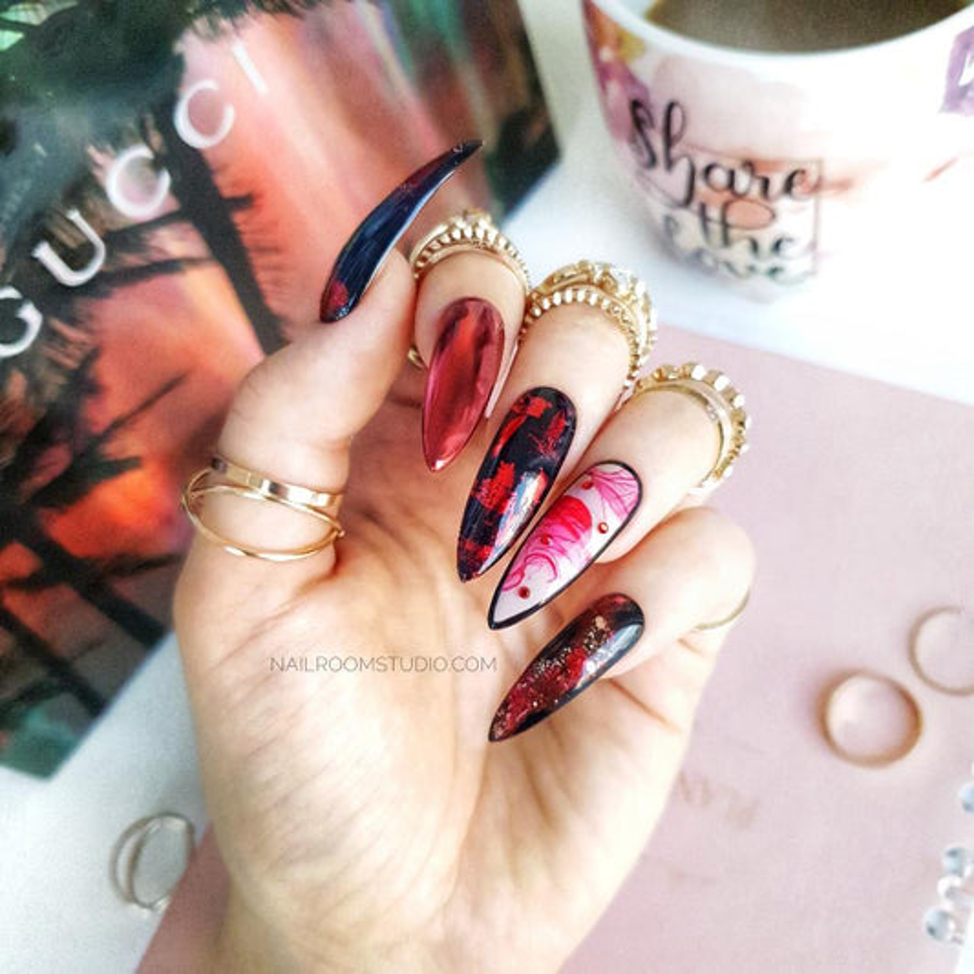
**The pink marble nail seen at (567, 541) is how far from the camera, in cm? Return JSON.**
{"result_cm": 17.6}

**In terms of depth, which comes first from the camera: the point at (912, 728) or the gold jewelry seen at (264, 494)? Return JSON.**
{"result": "gold jewelry seen at (264, 494)"}

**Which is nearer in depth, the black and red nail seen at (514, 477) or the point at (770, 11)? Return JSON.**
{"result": "black and red nail seen at (514, 477)"}

